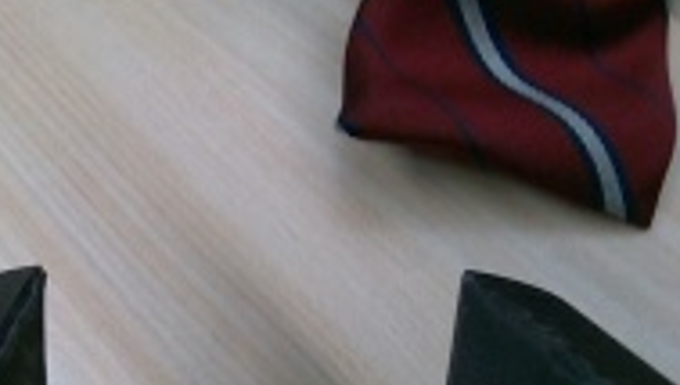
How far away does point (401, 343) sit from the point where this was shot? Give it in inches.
5.9 in

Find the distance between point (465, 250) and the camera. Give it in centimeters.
15.7 cm

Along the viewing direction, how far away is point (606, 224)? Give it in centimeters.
15.9 cm

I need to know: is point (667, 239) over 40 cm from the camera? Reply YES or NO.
NO

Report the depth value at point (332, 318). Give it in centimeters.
15.2 cm

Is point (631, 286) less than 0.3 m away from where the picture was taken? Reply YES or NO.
YES

